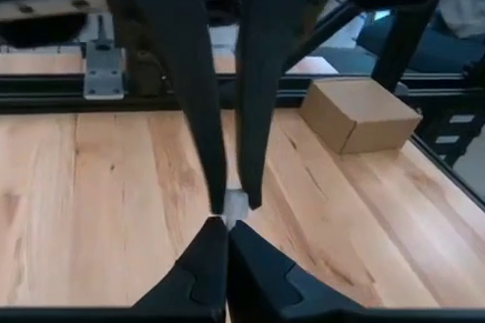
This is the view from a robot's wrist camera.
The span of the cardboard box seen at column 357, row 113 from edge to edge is 0.143 metres.
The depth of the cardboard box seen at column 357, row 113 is 0.448 metres.
